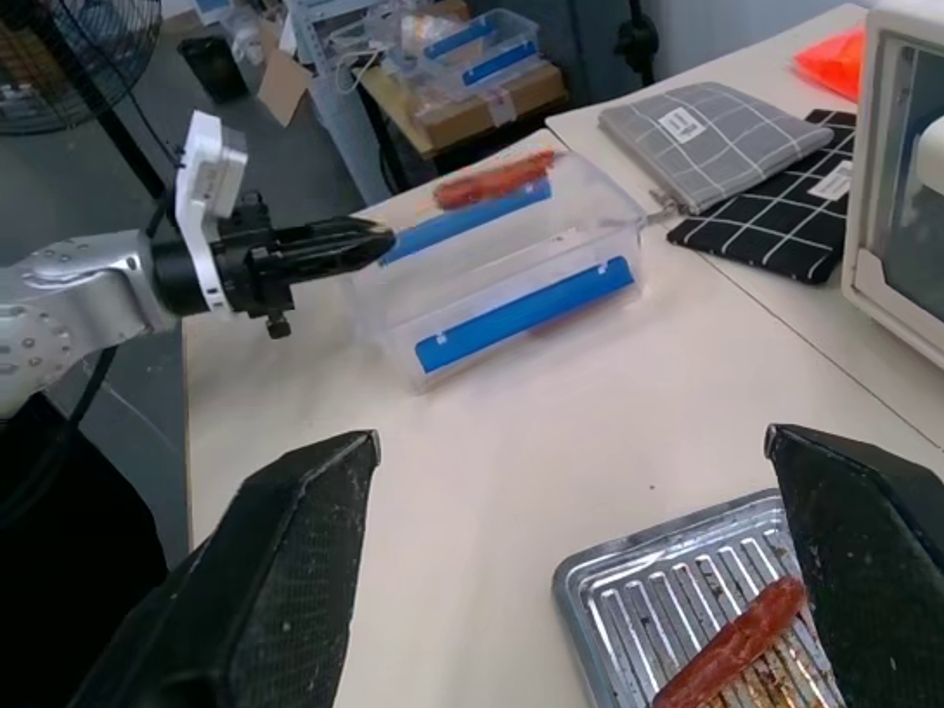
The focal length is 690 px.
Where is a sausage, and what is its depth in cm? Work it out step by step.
Position in the image: (749, 636)
Endpoints: (712, 639), (742, 671)
Size in pixels = sqrt((742 - 712)^2 + (671 - 639)^2) = 44 px
Physical size ≈ 1.7 cm
Distance from the camera = focal length * physical size / size in pixels = 690 * 1.7 / 44 = 26.7 cm
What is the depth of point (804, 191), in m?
0.52
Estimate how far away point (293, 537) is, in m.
0.07
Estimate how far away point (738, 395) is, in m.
0.41
